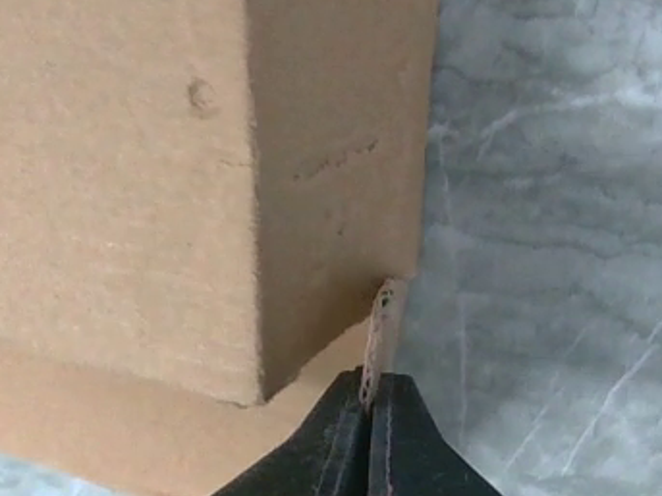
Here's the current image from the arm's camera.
If you measured straight from point <502, 139> to point <564, 325> with a ruler, what would you get?
Roughly 0.038 m

Would you say point <151, 232> lies more than 0.3 m from where the camera is? (yes/no)
No

Roughly how far is point <350, 16> from point <151, 232> in the actual scene?
Roughly 0.043 m

Of point <350, 16> and point <551, 58>, which has the smaller depth?
Point <350, 16>

How much distance separates the camera from point <564, 325>?
Roughly 0.161 m

Depth estimate for point <502, 139>, please.
Roughly 0.157 m

